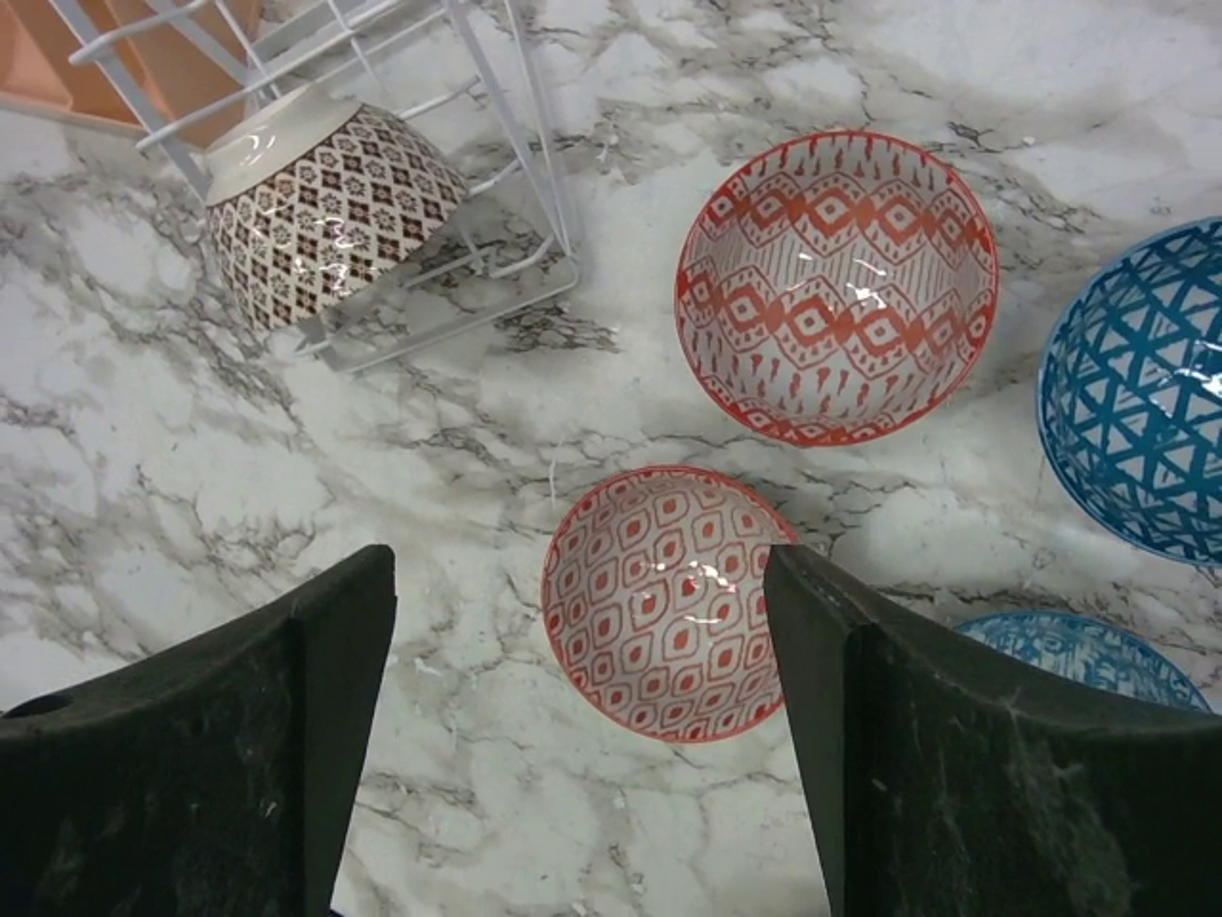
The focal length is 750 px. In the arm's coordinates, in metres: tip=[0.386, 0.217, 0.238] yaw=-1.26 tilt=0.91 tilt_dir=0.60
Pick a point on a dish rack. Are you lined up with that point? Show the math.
Dish rack: pixel (329, 42)
Where the gripper would land if it went straight down: (737, 497)
Offset right in the image: about -0.222 m
Offset up in the image: about 0.239 m
Image right, in the arm's axes = (cos(yaw), sin(yaw)) = (cos(-1.26), sin(-1.26)) = (0.306, -0.952)
Image up, in the arm's axes = (-sin(yaw), cos(yaw)) = (0.952, 0.306)
Move = offset right * image right + offset up * image up = -0.222 * (0.306, -0.952) + 0.239 * (0.952, 0.306) = (0.160, 0.284) m
New position = tip + move = (0.386, 0.217) + (0.160, 0.284) = (0.546, 0.501) m
Length of the move = sqrt(0.160^2 + 0.284^2) = 0.326 m
Lined up (within 0.02 m)? 0.326 >= 0.02, so no
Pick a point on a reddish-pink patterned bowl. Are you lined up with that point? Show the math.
Reddish-pink patterned bowl: pixel (655, 619)
Where the gripper would land if it went straight down: (737, 497)
Offset right in the image: about -0.047 m
Offset up in the image: about -0.063 m
Image right, in the arm's axes = (cos(yaw), sin(yaw)) = (cos(-1.26), sin(-1.26)) = (0.306, -0.952)
Image up, in the arm's axes = (-sin(yaw), cos(yaw)) = (0.952, 0.306)
Move = offset right * image right + offset up * image up = -0.047 * (0.306, -0.952) + (-0.063) * (0.952, 0.306) = (-0.074, 0.025) m
New position = tip + move = (0.386, 0.217) + (-0.074, 0.025) = (0.312, 0.242) m
Length of the move = sqrt((-0.074)^2 + 0.025^2) = 0.078 m
Lined up (within 0.02 m)? 0.078 >= 0.02, so no
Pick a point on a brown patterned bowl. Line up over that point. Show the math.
Brown patterned bowl: pixel (329, 190)
Where the gripper would land if it went straight down: (737, 497)
Offset right in the image: about -0.134 m
Offset up in the image: about 0.116 m
Image right, in the arm's axes = (cos(yaw), sin(yaw)) = (cos(-1.26), sin(-1.26)) = (0.306, -0.952)
Image up, in the arm's axes = (-sin(yaw), cos(yaw)) = (0.952, 0.306)
Move = offset right * image right + offset up * image up = -0.134 * (0.306, -0.952) + 0.116 * (0.952, 0.306) = (0.069, 0.163) m
New position = tip + move = (0.386, 0.217) + (0.069, 0.163) = (0.455, 0.380) m
Length of the move = sqrt(0.069^2 + 0.163^2) = 0.177 m
Lined up to begin with (within 0.02 m)? 0.177 >= 0.02, so no
